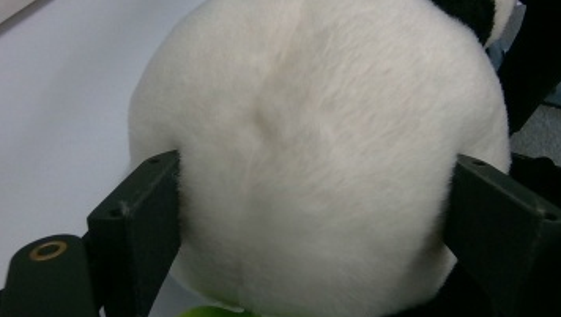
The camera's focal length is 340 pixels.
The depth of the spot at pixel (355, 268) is 8.2 cm.
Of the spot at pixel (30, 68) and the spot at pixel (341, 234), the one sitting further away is the spot at pixel (30, 68).
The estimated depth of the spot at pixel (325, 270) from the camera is 8.2 cm.
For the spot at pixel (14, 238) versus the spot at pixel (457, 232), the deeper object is the spot at pixel (14, 238).
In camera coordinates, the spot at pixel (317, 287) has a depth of 8.4 cm.
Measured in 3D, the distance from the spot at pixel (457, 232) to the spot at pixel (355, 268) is 2.6 cm.
